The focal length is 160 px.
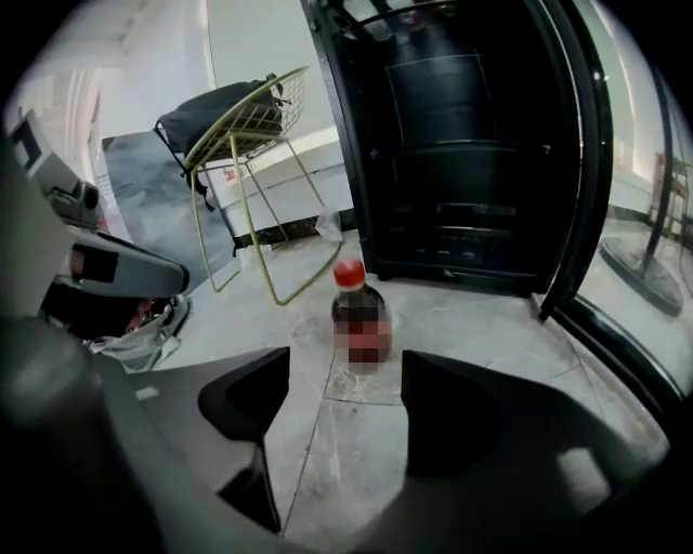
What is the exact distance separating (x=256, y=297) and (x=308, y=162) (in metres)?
0.602

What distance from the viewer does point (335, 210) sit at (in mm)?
745

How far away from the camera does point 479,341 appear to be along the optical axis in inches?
7.86

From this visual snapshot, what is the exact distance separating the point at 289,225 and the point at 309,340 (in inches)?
27.57

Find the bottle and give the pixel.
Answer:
[360,320]

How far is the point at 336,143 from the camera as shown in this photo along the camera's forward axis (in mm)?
575

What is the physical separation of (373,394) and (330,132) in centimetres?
106.6

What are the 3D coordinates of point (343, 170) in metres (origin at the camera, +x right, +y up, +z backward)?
(0.001, 0.446, -0.648)

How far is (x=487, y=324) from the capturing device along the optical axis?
21.6 cm

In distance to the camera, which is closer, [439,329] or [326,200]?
[439,329]

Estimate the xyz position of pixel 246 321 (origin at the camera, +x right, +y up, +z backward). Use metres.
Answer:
(-0.249, -0.126, -0.376)

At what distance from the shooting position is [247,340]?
32.1 cm

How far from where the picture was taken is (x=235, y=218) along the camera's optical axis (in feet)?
2.856

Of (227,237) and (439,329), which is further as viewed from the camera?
(227,237)

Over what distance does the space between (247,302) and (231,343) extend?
157 mm

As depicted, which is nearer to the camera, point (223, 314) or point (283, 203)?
point (223, 314)

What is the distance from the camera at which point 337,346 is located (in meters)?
0.266

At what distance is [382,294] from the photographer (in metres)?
0.348
